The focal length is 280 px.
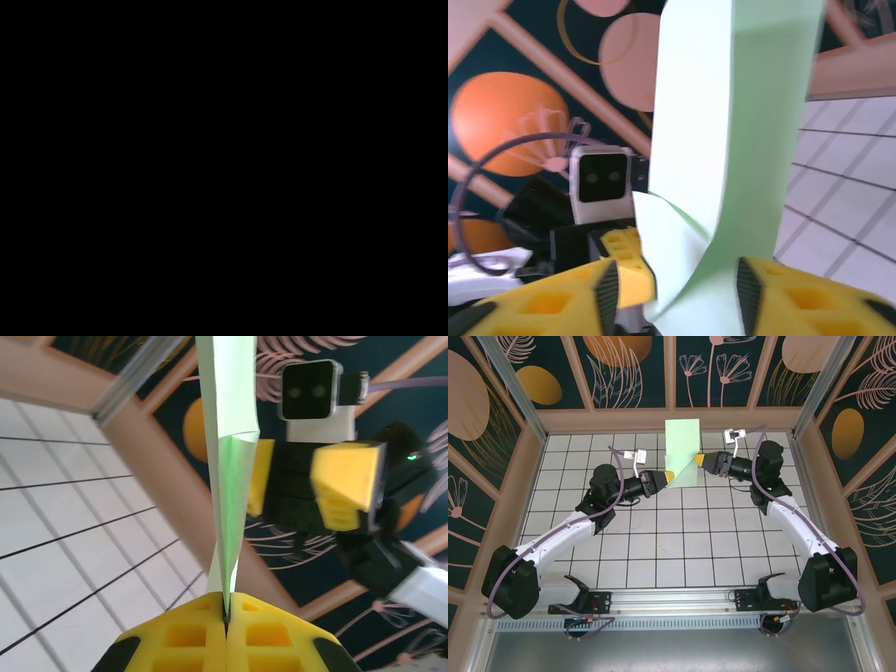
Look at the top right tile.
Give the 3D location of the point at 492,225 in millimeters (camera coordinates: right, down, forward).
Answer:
(-481, 144, 732)

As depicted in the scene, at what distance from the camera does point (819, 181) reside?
1.800 feet

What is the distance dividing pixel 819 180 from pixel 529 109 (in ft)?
2.242

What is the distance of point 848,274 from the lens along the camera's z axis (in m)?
0.391

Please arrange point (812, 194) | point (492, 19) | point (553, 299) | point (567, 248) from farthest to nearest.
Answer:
1. point (492, 19)
2. point (812, 194)
3. point (567, 248)
4. point (553, 299)

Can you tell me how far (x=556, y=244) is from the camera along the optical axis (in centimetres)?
21.0

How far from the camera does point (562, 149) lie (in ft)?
2.357

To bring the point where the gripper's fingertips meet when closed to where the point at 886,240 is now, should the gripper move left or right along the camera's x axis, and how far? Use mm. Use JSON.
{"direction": "right", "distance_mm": 298}

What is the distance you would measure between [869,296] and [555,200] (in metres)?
0.275

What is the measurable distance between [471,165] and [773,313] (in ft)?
2.627

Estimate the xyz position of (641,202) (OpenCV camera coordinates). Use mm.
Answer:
(-18, 19, 169)

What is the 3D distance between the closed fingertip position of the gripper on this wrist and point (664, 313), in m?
0.079

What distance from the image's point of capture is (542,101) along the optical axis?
68.5 centimetres

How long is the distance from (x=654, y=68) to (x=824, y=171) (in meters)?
0.494

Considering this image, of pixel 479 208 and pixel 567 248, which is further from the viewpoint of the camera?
pixel 479 208

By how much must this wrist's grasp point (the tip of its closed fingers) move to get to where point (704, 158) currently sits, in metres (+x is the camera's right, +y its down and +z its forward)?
(0.011, -0.039, 0.017)

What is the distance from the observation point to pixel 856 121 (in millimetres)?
577

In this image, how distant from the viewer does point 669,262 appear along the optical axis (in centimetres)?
14.2

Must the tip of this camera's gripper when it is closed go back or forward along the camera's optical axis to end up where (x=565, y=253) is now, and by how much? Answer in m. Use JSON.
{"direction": "forward", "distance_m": 0.121}

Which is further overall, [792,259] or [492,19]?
[492,19]

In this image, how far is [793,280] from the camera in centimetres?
7.2

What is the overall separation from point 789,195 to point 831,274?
0.207m

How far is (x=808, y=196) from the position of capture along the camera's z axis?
545 millimetres

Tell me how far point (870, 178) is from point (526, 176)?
29.93 inches

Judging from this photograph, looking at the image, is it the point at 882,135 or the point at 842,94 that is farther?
the point at 842,94

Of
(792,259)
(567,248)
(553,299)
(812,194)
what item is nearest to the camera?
(553,299)

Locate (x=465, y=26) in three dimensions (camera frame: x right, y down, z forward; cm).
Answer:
(-46.5, -32.5, 61.9)
